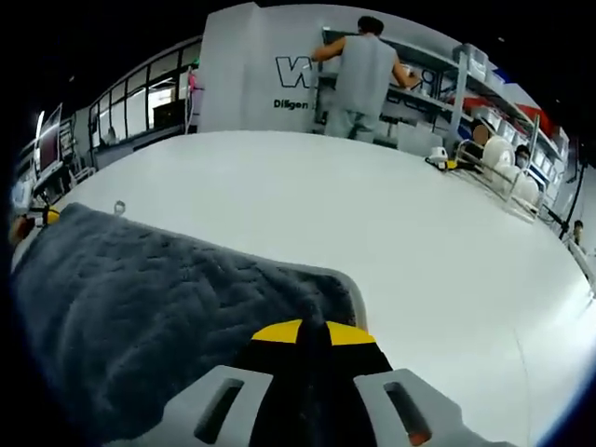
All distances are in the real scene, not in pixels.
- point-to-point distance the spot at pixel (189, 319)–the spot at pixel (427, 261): 23.0 centimetres
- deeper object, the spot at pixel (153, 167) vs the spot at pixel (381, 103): The spot at pixel (381, 103)
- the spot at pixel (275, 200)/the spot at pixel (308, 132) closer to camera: The spot at pixel (275, 200)
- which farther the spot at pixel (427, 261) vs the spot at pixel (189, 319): The spot at pixel (427, 261)
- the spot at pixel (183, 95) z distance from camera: 236.5 centimetres
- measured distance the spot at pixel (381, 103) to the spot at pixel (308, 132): 126.2 centimetres
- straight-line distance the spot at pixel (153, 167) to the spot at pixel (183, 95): 352.2 centimetres
